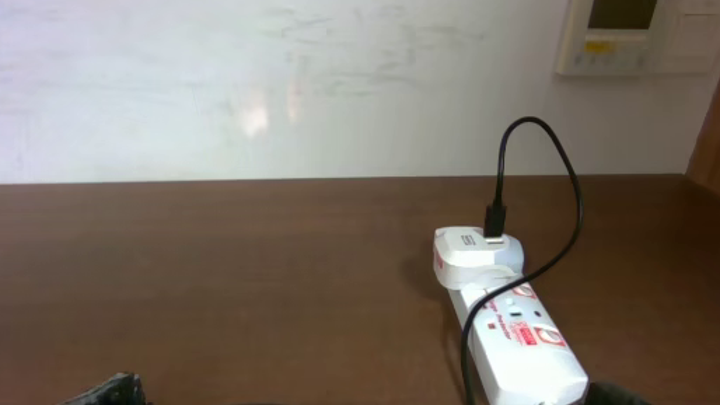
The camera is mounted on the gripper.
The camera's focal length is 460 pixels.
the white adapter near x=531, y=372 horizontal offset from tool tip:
11cm to the right.
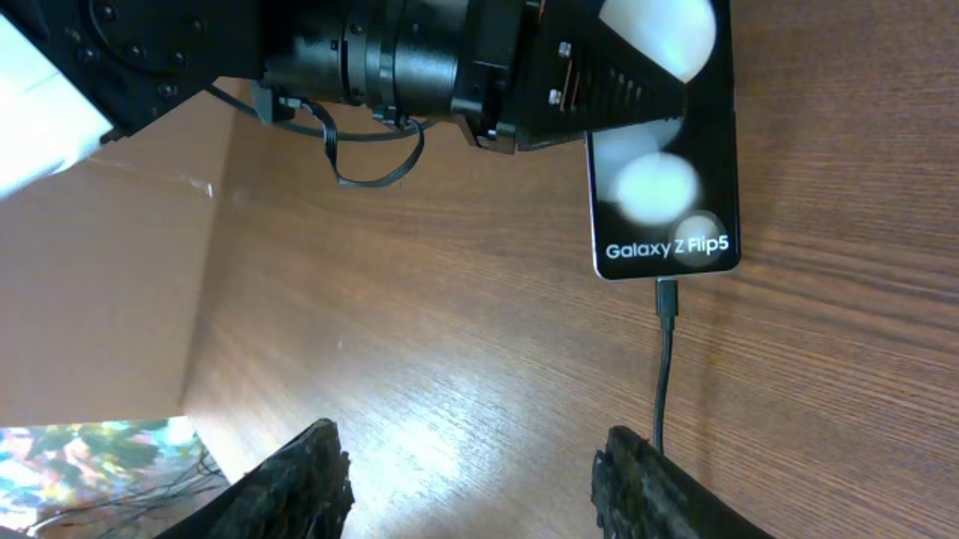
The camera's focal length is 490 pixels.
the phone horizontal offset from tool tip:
9cm to the right.
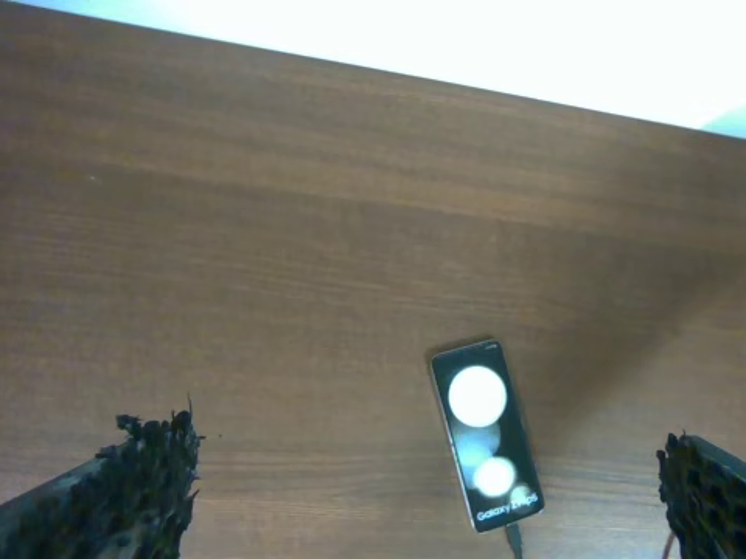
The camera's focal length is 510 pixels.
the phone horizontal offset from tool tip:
4cm to the right.
